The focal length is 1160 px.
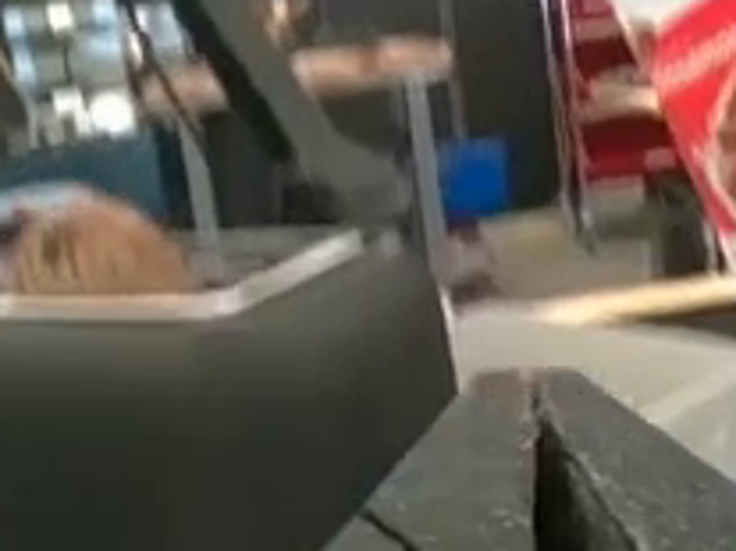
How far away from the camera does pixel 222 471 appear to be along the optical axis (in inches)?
13.47

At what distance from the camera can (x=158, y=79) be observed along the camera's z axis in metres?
2.843

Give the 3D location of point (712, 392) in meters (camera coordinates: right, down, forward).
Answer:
(0.149, 0.050, 0.488)

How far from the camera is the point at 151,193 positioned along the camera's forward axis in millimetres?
2687

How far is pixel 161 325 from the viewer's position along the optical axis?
13.76 inches

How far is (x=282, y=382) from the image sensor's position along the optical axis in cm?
34.2

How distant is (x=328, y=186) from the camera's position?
2.450 ft

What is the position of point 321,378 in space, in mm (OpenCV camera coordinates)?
(-14, 31, 348)

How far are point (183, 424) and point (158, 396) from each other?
0.012 meters

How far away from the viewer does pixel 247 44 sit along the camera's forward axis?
31.06 inches

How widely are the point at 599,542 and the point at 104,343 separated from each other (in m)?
0.293

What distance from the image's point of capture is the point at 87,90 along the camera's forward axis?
2.738 meters

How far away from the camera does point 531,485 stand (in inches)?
3.32

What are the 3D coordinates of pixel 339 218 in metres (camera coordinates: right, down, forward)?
(-0.018, -0.038, 0.744)

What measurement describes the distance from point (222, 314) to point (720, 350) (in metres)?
0.276
